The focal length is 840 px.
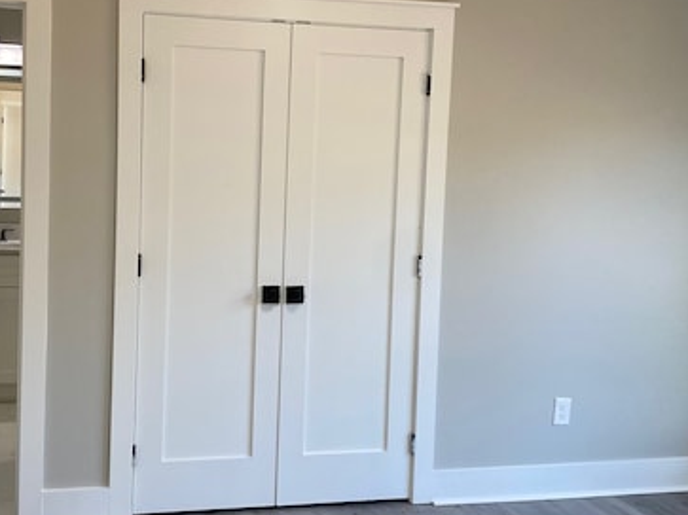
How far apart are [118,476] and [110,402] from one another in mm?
305

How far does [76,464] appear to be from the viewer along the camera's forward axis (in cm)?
334

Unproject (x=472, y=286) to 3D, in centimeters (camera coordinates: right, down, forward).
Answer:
(56, 13, 379)

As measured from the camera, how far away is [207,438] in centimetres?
352

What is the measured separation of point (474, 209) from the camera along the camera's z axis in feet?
12.3

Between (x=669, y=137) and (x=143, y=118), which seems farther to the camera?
(x=669, y=137)

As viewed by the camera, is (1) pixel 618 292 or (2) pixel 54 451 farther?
(1) pixel 618 292

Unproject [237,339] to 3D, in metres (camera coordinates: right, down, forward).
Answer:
(-0.45, 0.35, 3.52)

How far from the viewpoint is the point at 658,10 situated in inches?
154

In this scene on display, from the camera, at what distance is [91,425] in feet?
11.0

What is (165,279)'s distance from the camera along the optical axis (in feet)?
11.1

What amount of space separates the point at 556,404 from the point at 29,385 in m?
2.33

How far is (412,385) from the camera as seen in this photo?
3771 millimetres

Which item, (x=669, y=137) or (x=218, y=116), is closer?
(x=218, y=116)

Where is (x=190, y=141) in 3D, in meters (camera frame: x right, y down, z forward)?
(-0.63, -0.47, 3.35)

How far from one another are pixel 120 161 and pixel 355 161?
39.0 inches

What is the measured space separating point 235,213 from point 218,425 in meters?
0.90

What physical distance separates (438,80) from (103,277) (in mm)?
1641

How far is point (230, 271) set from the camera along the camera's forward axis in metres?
3.47

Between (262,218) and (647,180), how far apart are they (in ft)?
5.97

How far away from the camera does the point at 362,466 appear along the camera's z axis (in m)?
3.76
